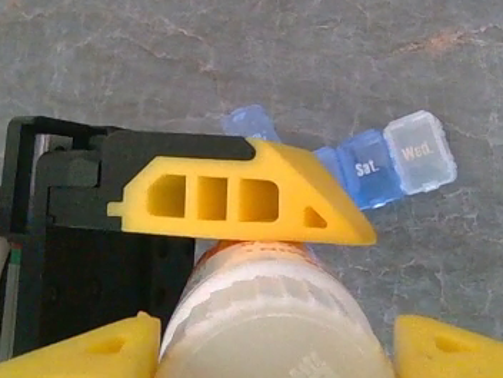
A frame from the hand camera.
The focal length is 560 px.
Could you estimate how far the bottle at pixel (x=267, y=367) is from the fingertips of the gripper?
About 0.8 cm
